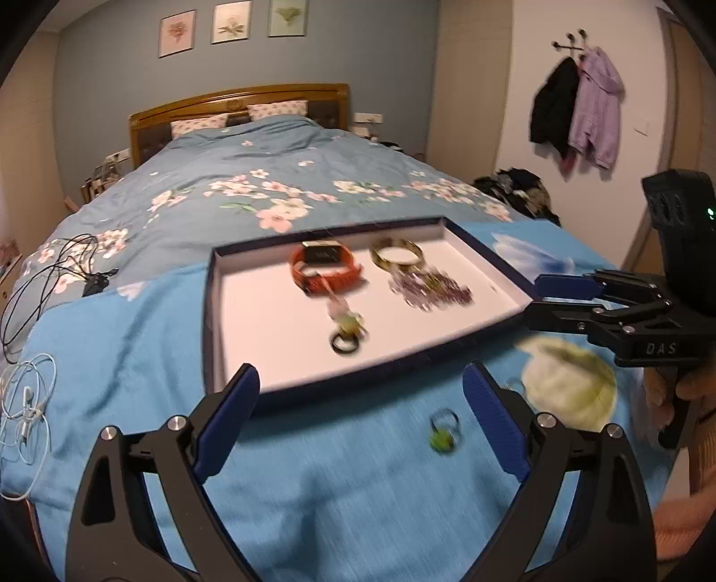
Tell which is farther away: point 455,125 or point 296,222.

point 455,125

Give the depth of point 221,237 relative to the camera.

44.7 cm

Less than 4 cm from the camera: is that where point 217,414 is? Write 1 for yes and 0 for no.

0

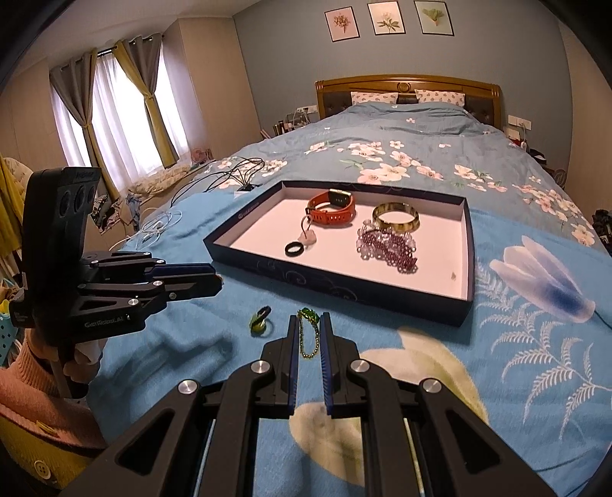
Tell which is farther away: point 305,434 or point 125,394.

point 125,394

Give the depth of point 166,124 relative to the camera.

197.3 cm

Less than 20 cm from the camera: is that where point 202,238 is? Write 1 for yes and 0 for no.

0

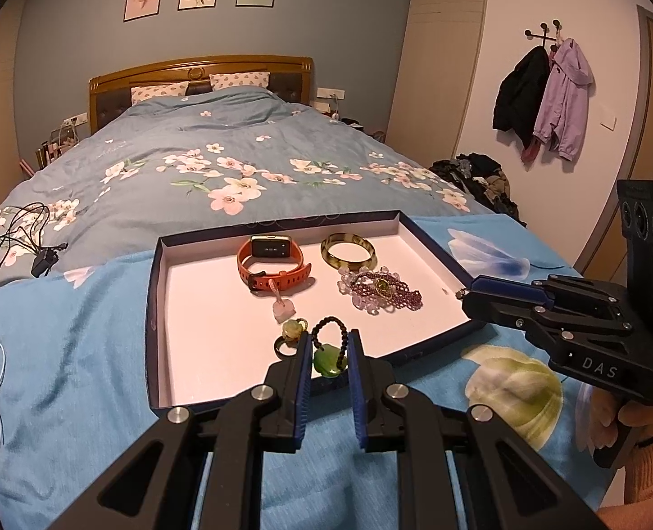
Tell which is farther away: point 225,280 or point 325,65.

point 325,65

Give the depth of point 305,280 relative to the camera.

27.2 cm

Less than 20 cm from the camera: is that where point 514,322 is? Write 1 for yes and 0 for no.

1

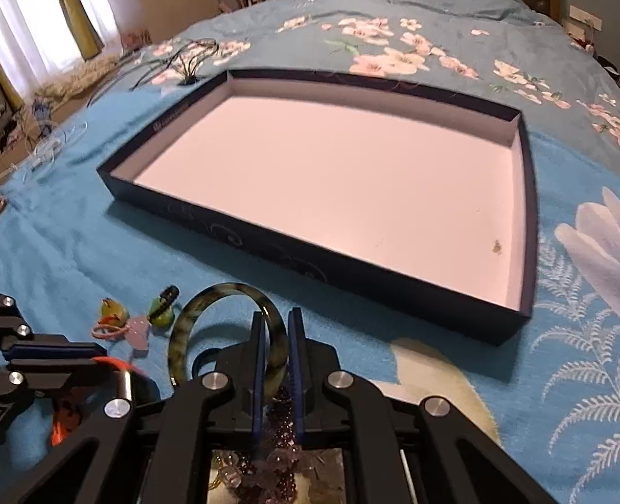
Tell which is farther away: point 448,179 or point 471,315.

point 448,179

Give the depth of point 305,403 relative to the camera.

7.4 cm

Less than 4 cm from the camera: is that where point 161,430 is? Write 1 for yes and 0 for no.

0

